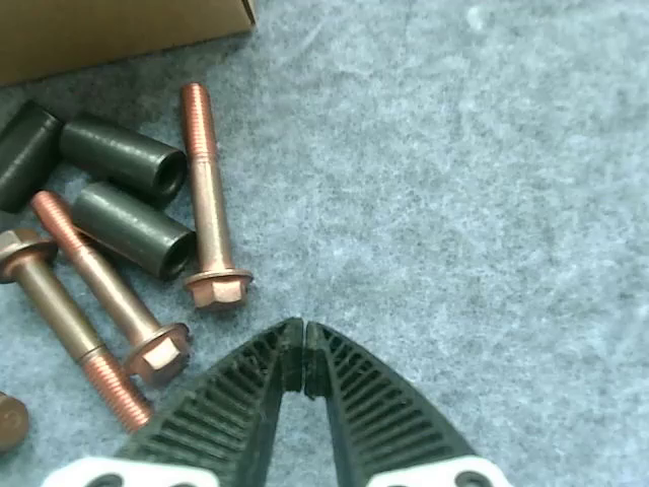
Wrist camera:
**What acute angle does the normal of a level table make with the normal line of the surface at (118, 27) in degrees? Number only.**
88

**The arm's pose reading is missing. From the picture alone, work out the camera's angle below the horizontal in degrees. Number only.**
79

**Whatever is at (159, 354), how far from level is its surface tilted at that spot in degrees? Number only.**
12

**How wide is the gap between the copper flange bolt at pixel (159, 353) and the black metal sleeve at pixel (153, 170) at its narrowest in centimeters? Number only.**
1.2

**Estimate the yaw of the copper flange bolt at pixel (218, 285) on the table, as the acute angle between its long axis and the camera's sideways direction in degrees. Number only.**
74

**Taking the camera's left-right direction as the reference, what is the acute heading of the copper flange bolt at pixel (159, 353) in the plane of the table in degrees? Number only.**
43

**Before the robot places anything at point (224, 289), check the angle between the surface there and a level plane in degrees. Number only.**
20

